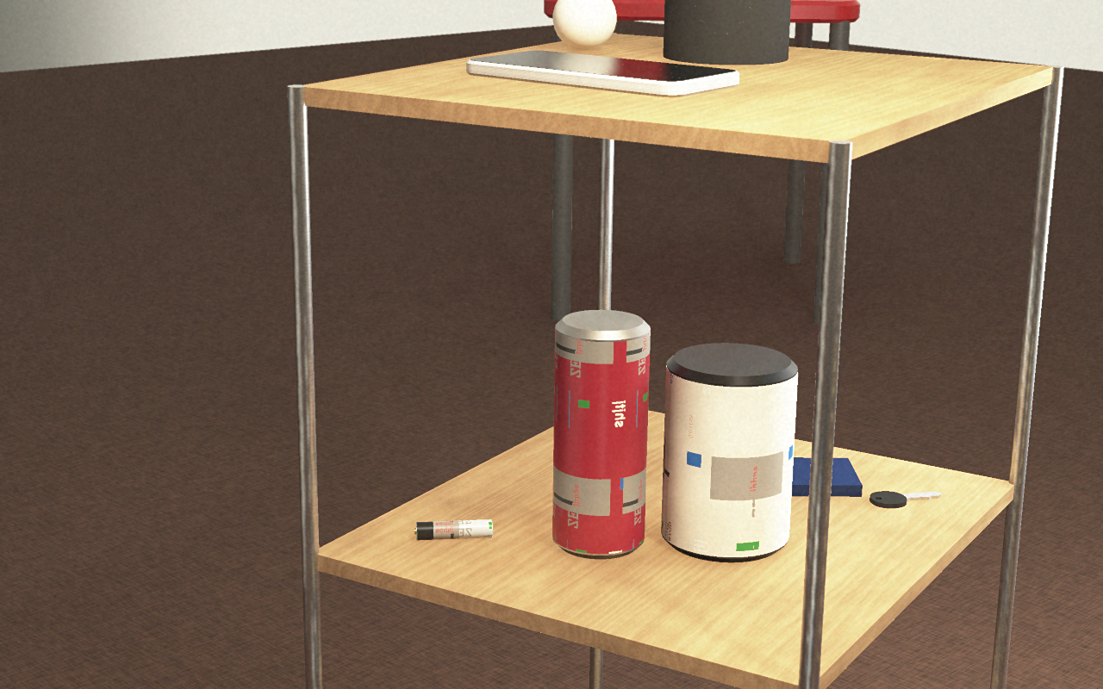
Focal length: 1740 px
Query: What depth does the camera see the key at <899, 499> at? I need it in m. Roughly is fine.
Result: 1.07 m
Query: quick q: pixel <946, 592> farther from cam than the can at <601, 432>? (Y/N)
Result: Y
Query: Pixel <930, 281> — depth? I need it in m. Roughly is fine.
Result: 2.76 m
